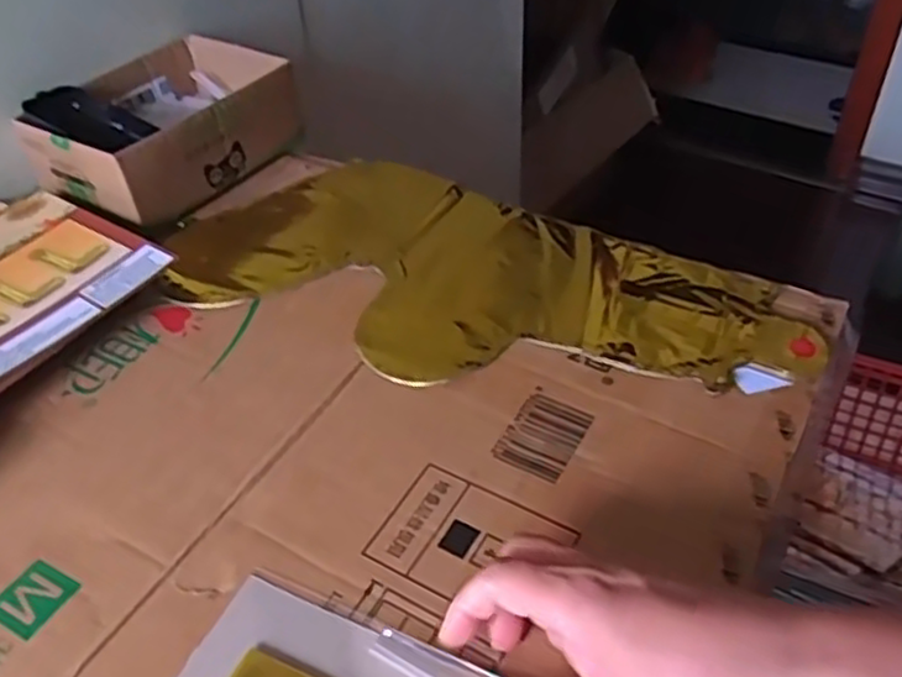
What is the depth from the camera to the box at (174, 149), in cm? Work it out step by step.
Opposite edges: (41, 186), (289, 62)
Actual size parallel to the image plane ≈ 23.0 cm
Apparent size = √((289 − 41)² + (186 − 62)²) = 277 px
Focal length ≈ 830 px
Distance from the camera = focal length × actual size / apparent size = 830 × 23.0 / 277 = 68.9 cm
